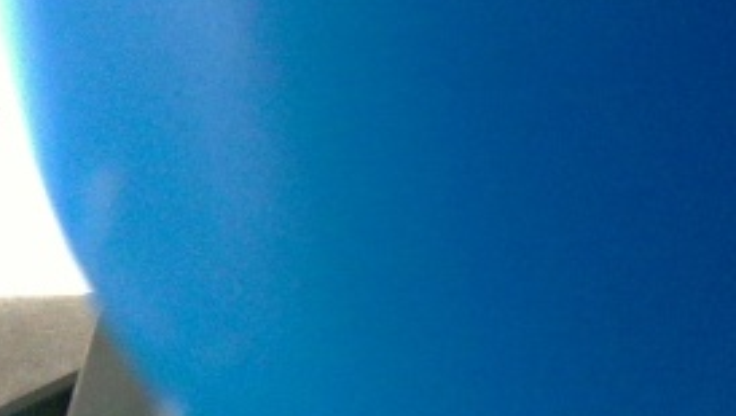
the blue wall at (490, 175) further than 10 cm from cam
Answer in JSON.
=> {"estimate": false}
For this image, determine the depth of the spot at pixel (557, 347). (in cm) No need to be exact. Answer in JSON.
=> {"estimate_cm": 5}
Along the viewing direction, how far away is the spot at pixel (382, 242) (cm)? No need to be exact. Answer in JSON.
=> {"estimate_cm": 5}
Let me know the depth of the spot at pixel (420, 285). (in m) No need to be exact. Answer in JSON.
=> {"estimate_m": 0.05}
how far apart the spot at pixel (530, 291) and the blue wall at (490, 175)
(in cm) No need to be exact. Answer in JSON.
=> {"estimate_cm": 1}
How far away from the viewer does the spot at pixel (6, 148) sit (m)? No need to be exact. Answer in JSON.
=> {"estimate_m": 1.00}
